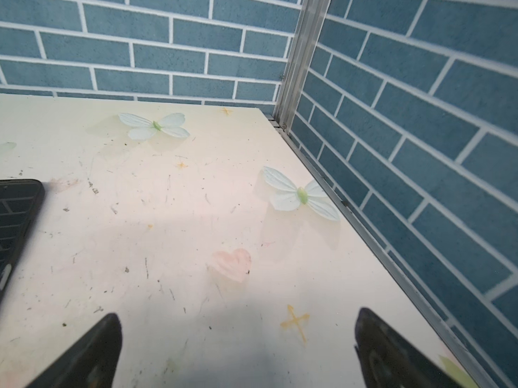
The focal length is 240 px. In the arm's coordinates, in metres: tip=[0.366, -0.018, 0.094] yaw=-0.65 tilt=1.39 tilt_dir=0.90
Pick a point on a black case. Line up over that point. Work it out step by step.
Black case: pixel (11, 258)
Going straight down, the gripper lands: below the picture
Gap right in the picture ≈ -0.157 m
Gap up in the picture ≈ 0.069 m
Picture right, in the arm's axes = (cos(yaw), sin(yaw)) = (cos(-0.65), sin(-0.65)) = (0.796, -0.605)
Picture up, in the arm's axes = (-sin(yaw), cos(yaw)) = (0.605, 0.796)
Move = gap right * picture right + gap up * picture up = -0.157 * (0.796, -0.605) + 0.069 * (0.605, 0.796) = (-0.083, 0.150) m
Target = tip + move = (0.366, -0.018) + (-0.083, 0.150) = (0.283, 0.132) m
Length of the move = sqrt((-0.083)^2 + 0.150^2) = 0.171 m
Lined up already (within 0.02 m)? 0.171 >= 0.02, so no
